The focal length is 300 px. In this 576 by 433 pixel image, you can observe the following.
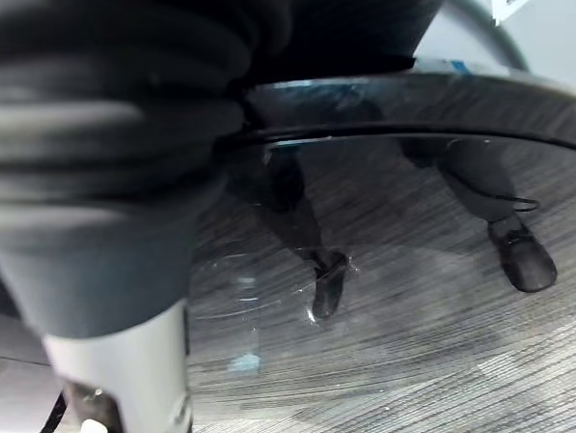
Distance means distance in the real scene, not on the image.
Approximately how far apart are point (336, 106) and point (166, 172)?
0.059 metres

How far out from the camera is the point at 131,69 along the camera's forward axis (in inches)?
2.45

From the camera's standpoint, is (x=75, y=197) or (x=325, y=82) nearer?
(x=75, y=197)

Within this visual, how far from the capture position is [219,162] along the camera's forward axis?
10.5 cm

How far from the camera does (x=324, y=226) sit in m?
0.186

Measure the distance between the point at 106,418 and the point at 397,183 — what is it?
0.163 m

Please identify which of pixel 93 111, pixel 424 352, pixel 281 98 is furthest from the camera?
pixel 424 352

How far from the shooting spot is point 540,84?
10.9 cm

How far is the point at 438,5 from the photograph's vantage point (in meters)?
0.117

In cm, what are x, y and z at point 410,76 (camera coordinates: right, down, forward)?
(3.8, -4.4, 10.0)

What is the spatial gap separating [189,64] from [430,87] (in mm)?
75

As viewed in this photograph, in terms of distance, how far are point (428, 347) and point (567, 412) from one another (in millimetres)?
478

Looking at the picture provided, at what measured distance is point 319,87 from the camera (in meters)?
0.097

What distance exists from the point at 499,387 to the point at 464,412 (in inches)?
2.73

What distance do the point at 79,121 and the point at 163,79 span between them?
19 millimetres

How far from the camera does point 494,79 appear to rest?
0.102 m

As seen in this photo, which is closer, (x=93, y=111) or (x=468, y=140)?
(x=93, y=111)

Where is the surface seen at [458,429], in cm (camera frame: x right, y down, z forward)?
(28.2, 35.2, 50.5)

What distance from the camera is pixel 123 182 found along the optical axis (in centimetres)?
6.7

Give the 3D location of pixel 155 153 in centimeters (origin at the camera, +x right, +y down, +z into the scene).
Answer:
(-3.1, -1.5, 7.1)

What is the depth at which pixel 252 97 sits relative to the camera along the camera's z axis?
0.094 meters

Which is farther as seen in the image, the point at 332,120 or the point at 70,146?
the point at 332,120

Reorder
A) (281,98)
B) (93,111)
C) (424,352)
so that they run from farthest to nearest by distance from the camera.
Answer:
(424,352), (281,98), (93,111)
